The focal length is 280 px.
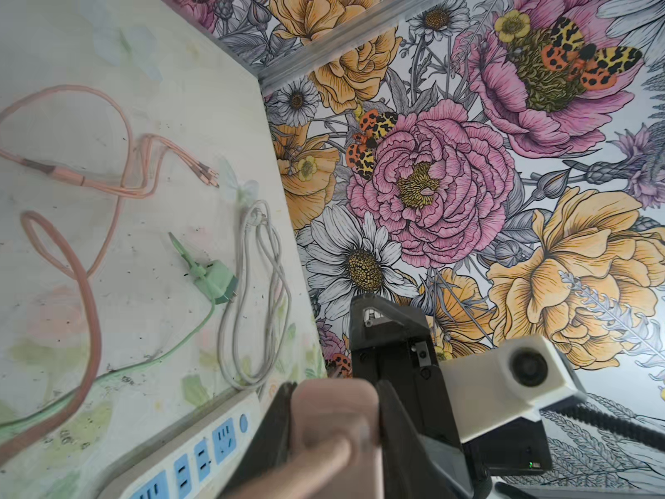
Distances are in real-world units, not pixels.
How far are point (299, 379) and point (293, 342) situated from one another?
0.07 m

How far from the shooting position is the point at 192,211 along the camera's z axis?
40.6 cm

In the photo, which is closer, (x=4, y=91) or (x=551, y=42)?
(x=4, y=91)

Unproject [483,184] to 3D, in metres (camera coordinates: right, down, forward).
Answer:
(0.324, -0.131, 0.592)

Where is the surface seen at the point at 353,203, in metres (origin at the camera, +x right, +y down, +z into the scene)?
(0.051, -0.109, 0.696)

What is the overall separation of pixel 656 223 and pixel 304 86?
784 mm

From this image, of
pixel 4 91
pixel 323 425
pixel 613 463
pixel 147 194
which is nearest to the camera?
pixel 323 425

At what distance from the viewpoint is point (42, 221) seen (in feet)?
0.82

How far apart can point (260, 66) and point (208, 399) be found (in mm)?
706

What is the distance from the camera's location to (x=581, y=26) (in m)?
0.51

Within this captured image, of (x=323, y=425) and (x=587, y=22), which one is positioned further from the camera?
(x=587, y=22)

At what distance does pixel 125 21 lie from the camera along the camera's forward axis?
0.37 meters

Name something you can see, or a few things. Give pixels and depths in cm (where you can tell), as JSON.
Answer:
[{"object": "white power strip", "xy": [188, 458], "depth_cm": 29.6}, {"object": "pink cable", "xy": [76, 173]}, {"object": "green plug", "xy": [216, 281], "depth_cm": 38.5}, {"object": "white cable", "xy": [257, 302]}]

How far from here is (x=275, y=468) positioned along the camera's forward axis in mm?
66

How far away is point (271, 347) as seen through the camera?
0.49m

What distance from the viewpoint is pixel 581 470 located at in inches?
22.03

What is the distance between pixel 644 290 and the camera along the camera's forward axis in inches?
20.34

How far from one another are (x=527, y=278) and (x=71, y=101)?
763 mm
